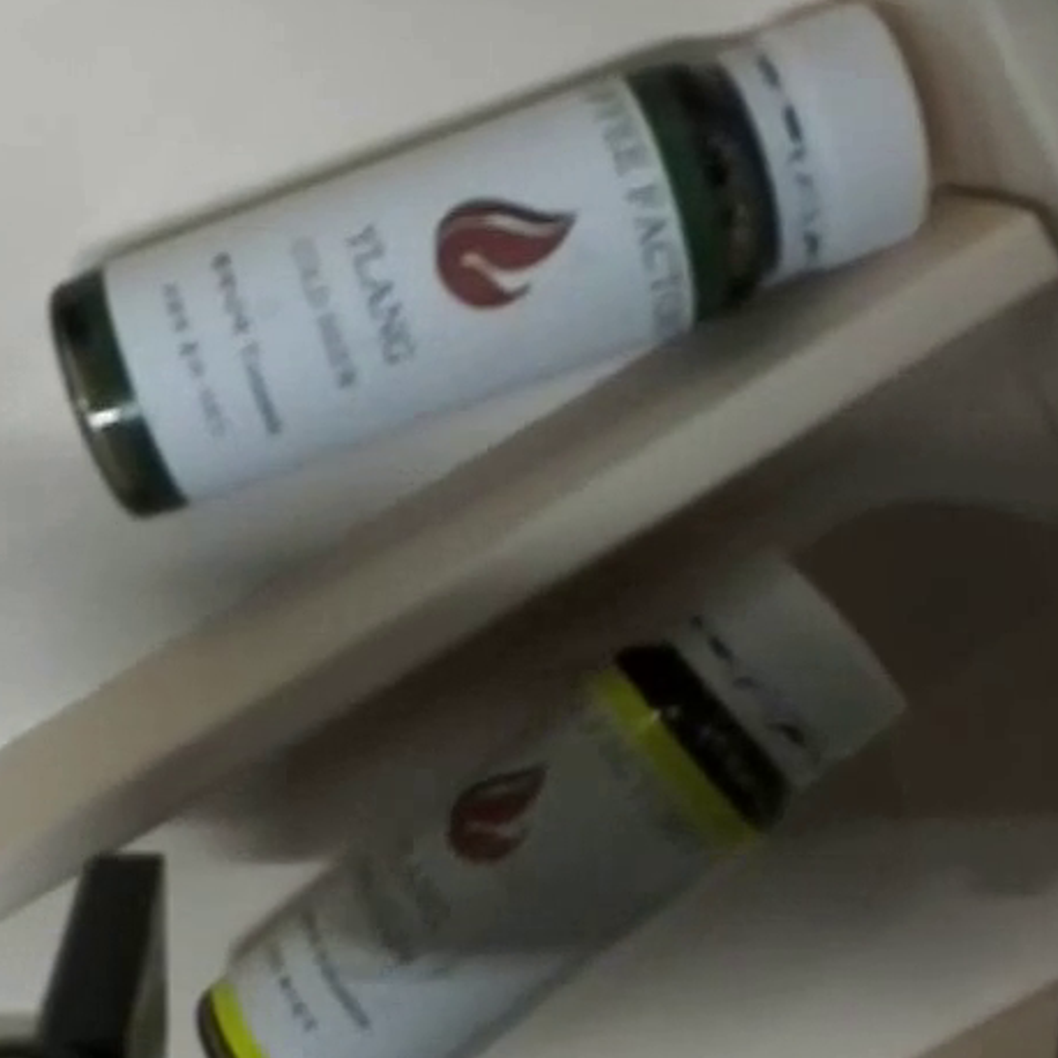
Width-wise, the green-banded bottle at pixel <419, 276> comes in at 23 millimeters.
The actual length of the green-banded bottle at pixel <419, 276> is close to 77 millimeters.
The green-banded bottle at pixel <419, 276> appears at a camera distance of 144 millimeters.
